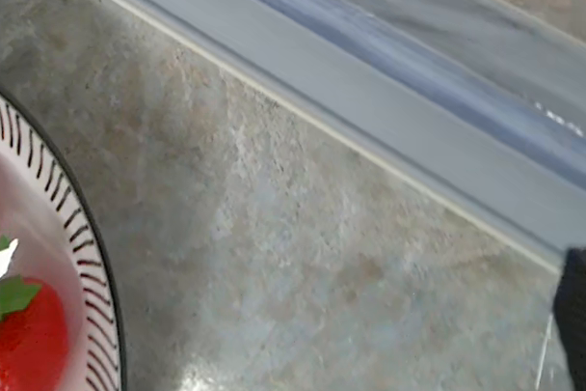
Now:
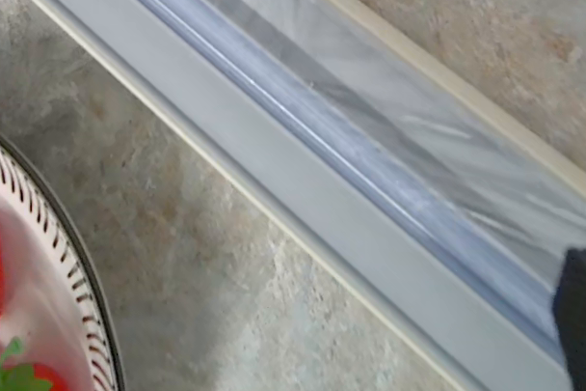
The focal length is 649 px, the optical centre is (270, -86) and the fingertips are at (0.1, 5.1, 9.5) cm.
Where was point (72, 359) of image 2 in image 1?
[60, 270]
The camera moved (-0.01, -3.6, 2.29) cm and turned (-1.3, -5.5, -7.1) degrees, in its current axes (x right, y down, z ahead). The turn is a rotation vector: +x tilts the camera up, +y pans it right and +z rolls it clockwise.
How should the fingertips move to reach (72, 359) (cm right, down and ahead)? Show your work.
In image 1: (60, 270)
Lens distortion: small
Corrected for the turn = (60, 270) rotated by (1.3, 5.5, 7.1) degrees = (89, 218)
Parallax in y = 218 - 359 = -141 px
Pixels from centre = 218 - (-86) = 304 px
Depth = (focal length * move down - pixels from centre * move ahead) / parallax = (649 * (-3.6) - 304 * 2.29) / (-141) = (-2336.4 - 696.16) / (-141) = -3032.56 / (-141) = 21.5 cm
Right of the camera ~ -6.5 cm
Down from the camera ~ 13.7 cm
Offset = (right, down, depth) - fingertips = (-6.5, 13.7, 21.5) - (0.1, 5.1, 9.5) = (-6.6, 8.6, 12.0) cm
Between the fingers? no
